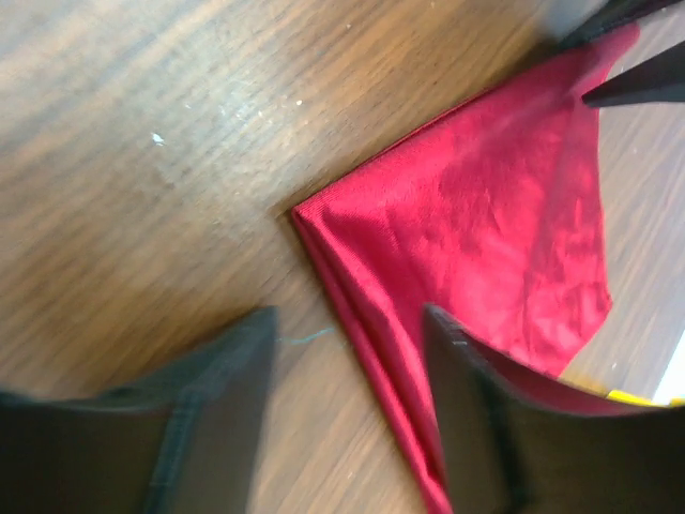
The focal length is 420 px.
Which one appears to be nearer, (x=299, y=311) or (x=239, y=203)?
(x=239, y=203)

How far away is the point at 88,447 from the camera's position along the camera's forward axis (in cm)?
5.0

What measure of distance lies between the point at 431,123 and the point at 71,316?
0.15 metres

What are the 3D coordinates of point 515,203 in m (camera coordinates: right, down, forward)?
(0.095, -0.034, 0.241)

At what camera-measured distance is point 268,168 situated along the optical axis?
0.467 feet

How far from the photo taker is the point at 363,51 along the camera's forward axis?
15.7 centimetres

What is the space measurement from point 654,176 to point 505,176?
26.2 centimetres

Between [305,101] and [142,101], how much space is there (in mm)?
53

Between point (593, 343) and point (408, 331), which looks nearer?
point (408, 331)

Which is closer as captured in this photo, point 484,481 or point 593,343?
point 484,481

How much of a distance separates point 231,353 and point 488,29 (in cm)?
19.2

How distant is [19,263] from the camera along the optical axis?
0.10 m

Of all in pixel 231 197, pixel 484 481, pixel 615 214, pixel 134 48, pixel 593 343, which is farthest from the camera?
pixel 593 343

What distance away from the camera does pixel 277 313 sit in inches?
6.09

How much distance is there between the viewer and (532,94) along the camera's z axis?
22.7 centimetres

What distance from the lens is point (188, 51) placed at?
0.392 ft

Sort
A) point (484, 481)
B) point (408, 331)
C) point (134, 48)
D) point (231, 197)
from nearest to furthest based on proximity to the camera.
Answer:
1. point (484, 481)
2. point (134, 48)
3. point (231, 197)
4. point (408, 331)

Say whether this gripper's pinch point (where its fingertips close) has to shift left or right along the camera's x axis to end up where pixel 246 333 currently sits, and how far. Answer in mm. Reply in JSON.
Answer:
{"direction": "left", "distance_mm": 27}

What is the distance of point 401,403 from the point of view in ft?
0.67

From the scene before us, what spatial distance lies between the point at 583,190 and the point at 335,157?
0.725 ft

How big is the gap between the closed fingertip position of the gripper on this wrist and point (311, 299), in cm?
2.1

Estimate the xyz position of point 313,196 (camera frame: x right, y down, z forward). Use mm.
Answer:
(-14, -24, 154)

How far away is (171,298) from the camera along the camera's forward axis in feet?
0.43

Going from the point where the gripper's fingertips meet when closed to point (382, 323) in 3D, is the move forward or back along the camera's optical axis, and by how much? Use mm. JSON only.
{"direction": "forward", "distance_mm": 32}

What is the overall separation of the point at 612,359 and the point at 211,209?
43.2 cm

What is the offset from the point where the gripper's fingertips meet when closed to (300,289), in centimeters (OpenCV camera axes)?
(-1.8, -0.8, 1.1)

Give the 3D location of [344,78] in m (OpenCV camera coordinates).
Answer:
(-0.003, -0.068, 0.154)
